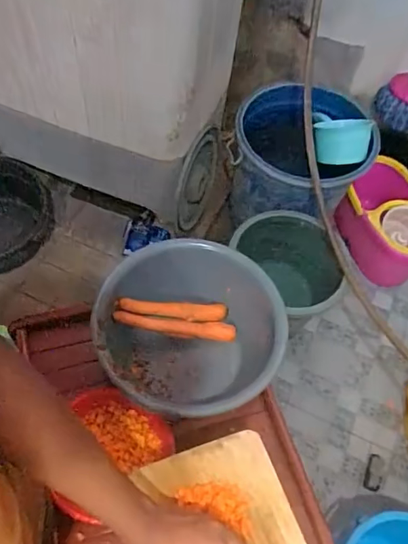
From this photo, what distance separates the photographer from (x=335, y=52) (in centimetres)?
175.5

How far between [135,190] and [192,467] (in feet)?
3.520

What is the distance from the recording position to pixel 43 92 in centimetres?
135.3

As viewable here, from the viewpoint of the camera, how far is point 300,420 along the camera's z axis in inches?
56.36

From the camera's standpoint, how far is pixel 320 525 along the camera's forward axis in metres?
0.751

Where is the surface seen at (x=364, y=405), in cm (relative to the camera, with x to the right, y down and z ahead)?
(49.3, 41.3, 147.3)

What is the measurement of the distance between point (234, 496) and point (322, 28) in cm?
202.7

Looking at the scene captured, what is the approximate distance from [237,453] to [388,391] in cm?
105.7

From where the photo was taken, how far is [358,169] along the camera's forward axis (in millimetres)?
1464

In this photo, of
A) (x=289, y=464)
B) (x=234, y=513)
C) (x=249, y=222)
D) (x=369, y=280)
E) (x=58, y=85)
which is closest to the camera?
(x=234, y=513)

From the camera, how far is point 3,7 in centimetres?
113.2

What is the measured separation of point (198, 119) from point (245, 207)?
316mm

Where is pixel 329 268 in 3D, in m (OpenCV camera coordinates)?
(0.349, -0.006, 1.362)

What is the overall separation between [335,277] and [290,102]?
628mm

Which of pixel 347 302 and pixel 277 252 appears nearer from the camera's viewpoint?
pixel 277 252

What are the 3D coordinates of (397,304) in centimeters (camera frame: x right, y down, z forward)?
(67.3, 11.8, 170.6)

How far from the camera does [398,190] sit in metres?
1.694

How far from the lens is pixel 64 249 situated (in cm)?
169.2

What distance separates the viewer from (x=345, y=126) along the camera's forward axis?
1.500 metres

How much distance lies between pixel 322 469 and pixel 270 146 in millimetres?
1054

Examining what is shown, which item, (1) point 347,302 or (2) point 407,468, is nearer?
(2) point 407,468

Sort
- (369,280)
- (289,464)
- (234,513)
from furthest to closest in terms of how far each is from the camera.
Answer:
(369,280) → (289,464) → (234,513)

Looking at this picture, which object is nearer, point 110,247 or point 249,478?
point 249,478
